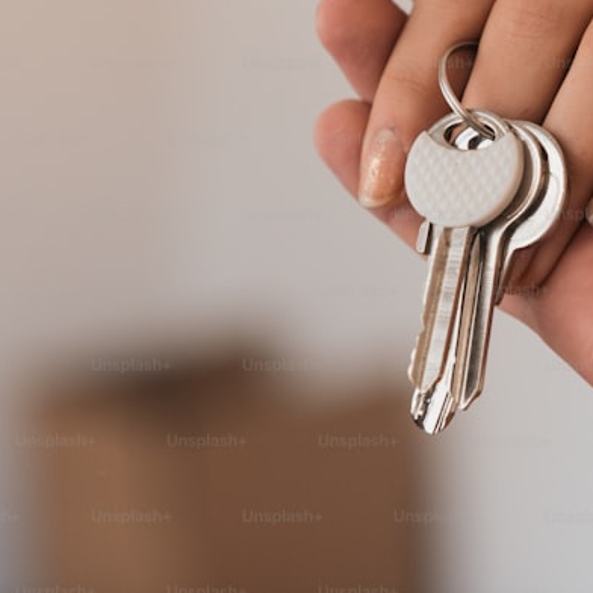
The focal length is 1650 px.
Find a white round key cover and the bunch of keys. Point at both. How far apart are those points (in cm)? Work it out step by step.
White round key cover: pixel (463, 176), depth: about 31.4 cm
Bunch of keys: pixel (472, 238), depth: about 31.6 cm
Gap across the image: about 1.2 cm
Depth gap = 31.6 - 31.4 = 0.2 cm
Distance = sqrt(gap across the image^2 + depth gap^2) = sqrt(1.2^2 + 0.2^2) = 1.2 cm
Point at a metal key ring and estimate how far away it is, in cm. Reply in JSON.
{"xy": [453, 96], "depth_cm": 32.4}
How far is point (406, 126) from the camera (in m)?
0.33
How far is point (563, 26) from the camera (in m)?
0.33
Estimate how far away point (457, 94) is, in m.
0.34
